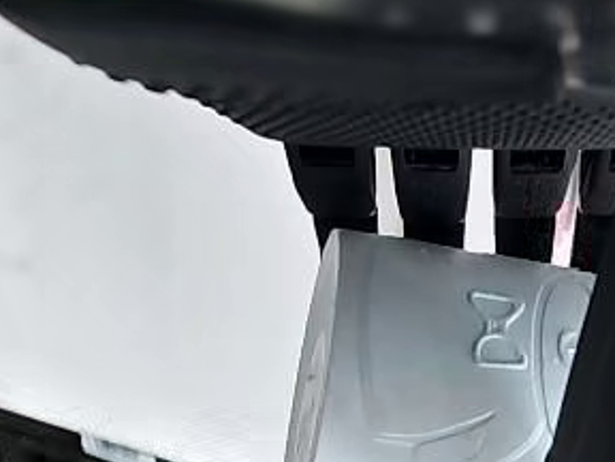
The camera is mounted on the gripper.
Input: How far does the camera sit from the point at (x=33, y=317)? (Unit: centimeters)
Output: Somewhere near 47.8 centimeters.
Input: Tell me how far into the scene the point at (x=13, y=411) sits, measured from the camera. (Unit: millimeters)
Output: It's 515 millimeters away.
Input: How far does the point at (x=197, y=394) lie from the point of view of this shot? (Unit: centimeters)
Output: It's roughly 43.4 centimeters from the lens.
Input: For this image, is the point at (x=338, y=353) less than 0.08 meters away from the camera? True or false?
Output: False
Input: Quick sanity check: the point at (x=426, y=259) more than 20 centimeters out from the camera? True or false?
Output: False
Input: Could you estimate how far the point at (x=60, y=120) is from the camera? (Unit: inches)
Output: Approximately 16.5 inches.
